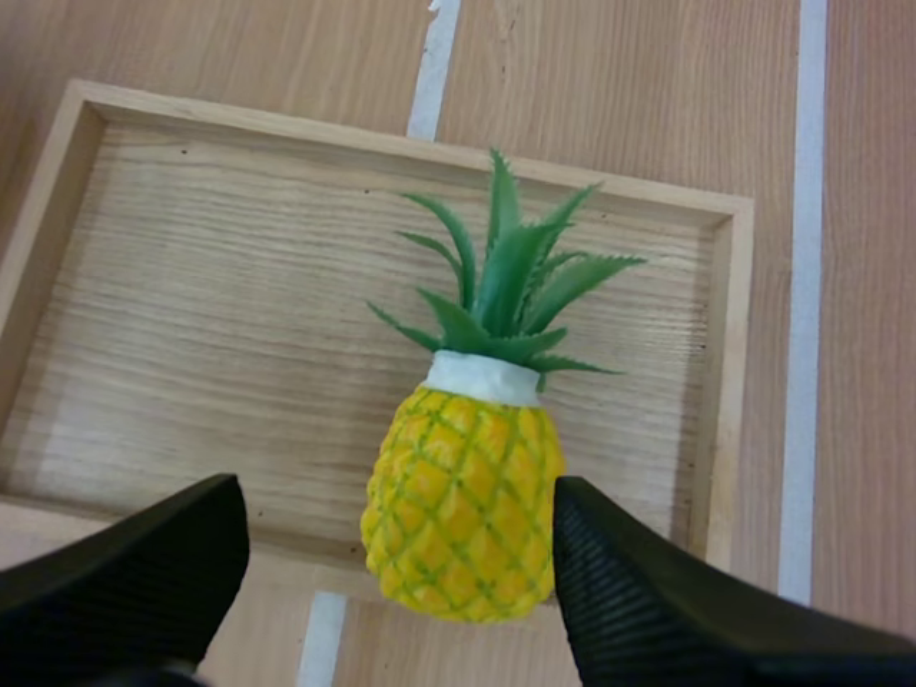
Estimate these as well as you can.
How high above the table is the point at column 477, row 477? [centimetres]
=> about 6.5 centimetres
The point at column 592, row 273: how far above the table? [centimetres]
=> about 5.8 centimetres
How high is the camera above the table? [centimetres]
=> about 20.9 centimetres
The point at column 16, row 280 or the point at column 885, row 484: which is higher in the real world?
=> the point at column 16, row 280
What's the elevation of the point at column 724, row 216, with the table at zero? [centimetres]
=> about 2.2 centimetres
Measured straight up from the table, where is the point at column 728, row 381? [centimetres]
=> about 2.3 centimetres
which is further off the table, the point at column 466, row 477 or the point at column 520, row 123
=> the point at column 466, row 477
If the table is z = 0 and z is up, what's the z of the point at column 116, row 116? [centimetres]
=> about 1.6 centimetres
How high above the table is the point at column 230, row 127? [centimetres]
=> about 2.2 centimetres
